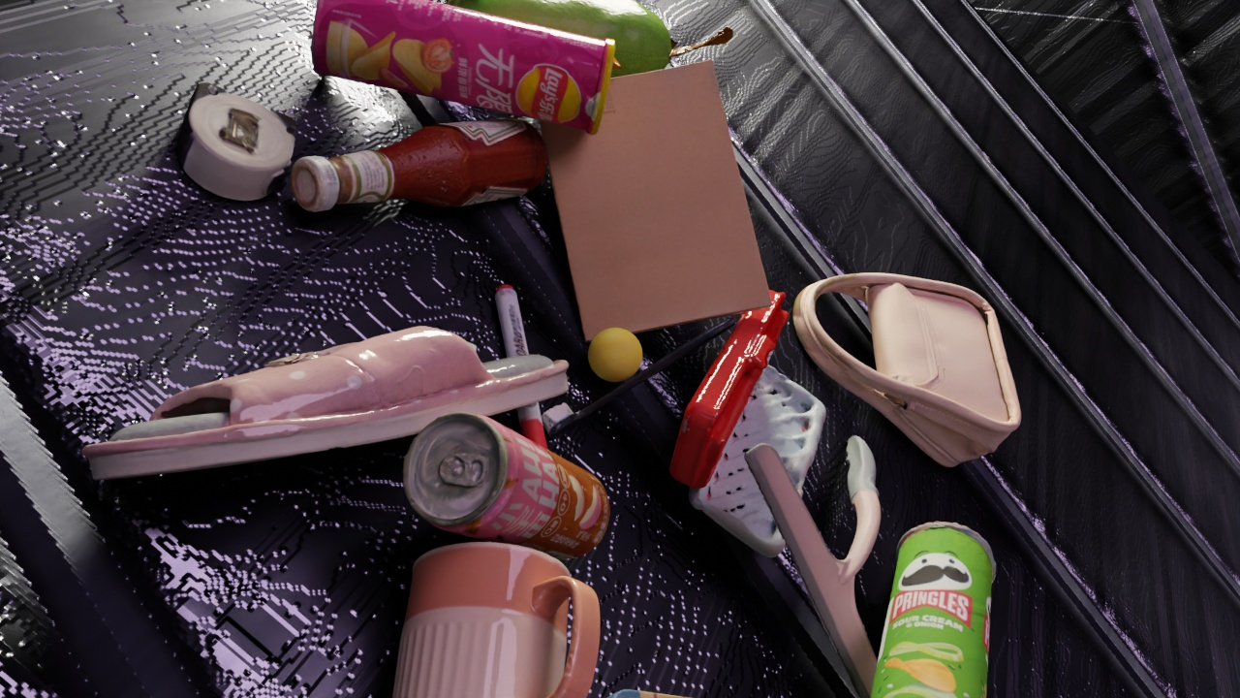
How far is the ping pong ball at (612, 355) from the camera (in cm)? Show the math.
Edges: (614, 327), (614, 383)
Physical size: about 4.1 cm
Size in pixels = 383 - 327 = 56 px
Focal length: about 890 px
Depth = focal length * physical size / size in pixels = 890 * 4.1 / 56 = 65.2 cm
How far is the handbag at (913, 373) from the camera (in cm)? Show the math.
Edges: (826, 278), (1016, 429)
Physical size: about 24.7 cm
Size in pixels = sqrt((1016 - 826)^2 + (429 - 278)^2) = 243 px
Depth = focal length * physical size / size in pixels = 890 * 24.7 / 243 = 90.5 cm
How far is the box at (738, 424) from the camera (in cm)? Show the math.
Edges: (783, 295), (709, 517)
Physical size: about 18.1 cm
Size in pixels = sqrt((783 - 709)^2 + (517 - 295)^2) = 234 px
Depth = focal length * physical size / size in pixels = 890 * 18.1 / 234 = 68.8 cm
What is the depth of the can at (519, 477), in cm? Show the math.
Edges: (405, 456), (610, 517)
Physical size: about 11.6 cm
Size in pixels = sqrt((610 - 405)^2 + (517 - 456)^2) = 214 px
Depth = focal length * physical size / size in pixels = 890 * 11.6 / 214 = 48.2 cm
